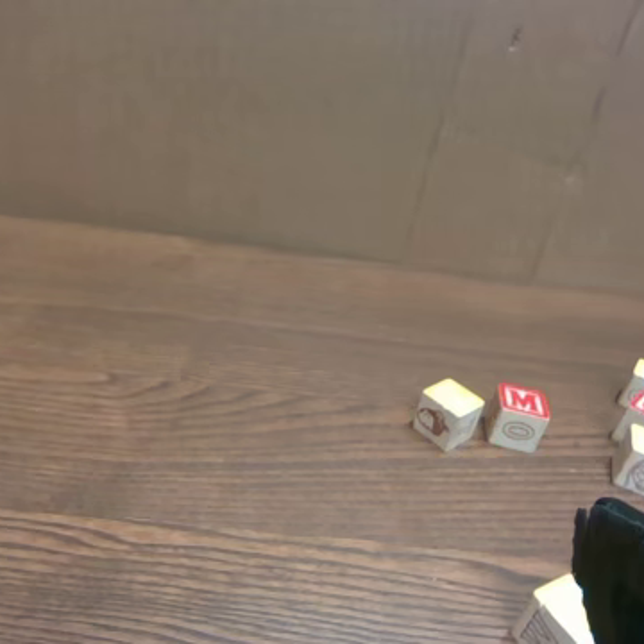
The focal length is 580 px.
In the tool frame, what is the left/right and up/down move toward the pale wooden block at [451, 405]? 11.6cm to the right, 13.6cm down
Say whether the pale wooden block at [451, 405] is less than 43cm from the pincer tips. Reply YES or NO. YES
